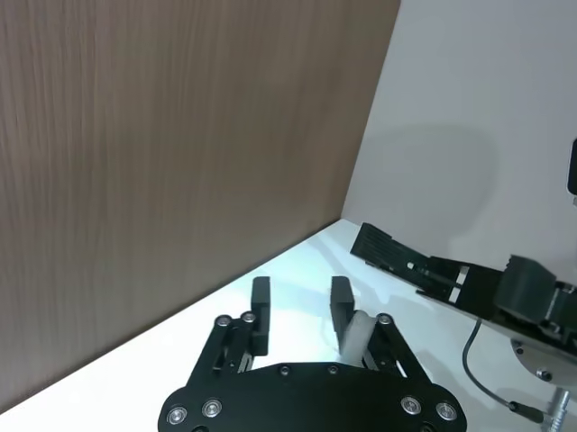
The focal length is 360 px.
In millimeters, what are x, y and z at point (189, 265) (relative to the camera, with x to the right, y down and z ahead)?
(-115, 56, 419)

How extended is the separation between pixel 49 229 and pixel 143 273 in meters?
0.114

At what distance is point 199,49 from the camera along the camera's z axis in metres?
0.307

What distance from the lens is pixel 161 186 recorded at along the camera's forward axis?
334 mm

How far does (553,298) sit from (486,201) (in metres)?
0.548

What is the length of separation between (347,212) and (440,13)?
403 mm

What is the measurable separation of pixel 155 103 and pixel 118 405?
264mm

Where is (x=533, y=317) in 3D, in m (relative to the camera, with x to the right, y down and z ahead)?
(0.090, 0.036, 0.129)

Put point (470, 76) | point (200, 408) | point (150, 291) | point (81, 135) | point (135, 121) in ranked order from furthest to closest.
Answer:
point (470, 76) → point (150, 291) → point (135, 121) → point (81, 135) → point (200, 408)

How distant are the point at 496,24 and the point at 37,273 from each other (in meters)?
0.671

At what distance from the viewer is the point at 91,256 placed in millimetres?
300

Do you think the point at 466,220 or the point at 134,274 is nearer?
the point at 134,274

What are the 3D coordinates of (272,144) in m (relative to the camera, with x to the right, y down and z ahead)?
(-0.019, -0.094, 0.456)

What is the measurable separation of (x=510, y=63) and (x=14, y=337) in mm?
701

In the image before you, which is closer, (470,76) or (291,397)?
(291,397)

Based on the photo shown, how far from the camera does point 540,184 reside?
56.3cm

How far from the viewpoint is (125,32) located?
0.250m

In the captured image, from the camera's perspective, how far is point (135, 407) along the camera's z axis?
31.1 centimetres

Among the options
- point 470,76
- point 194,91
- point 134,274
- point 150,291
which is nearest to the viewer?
point 194,91

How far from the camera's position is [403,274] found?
215 mm

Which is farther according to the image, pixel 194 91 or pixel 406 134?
pixel 406 134

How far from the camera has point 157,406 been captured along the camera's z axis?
0.316 meters

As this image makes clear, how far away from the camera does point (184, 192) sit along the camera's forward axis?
0.361 metres
